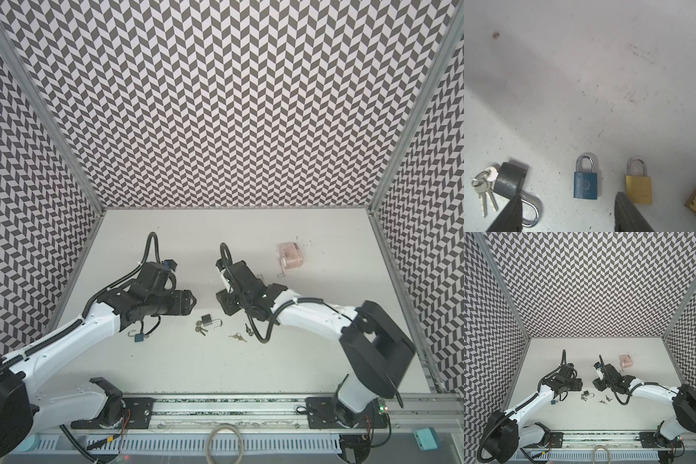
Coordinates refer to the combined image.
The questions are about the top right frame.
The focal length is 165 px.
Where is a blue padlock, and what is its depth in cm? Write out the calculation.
Location: (586, 184)
Edges: (574, 176), (597, 176)
Span in the image = 597 − 574 = 23 px
True span ≈ 2.4 cm
Depth = focal length × true span / span in the image = 165 × 2.4 / 23 = 17.2 cm
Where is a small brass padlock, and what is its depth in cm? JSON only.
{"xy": [638, 190], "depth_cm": 16.1}
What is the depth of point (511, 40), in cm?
24.4
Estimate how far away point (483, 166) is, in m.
0.201
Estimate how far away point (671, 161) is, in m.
0.172
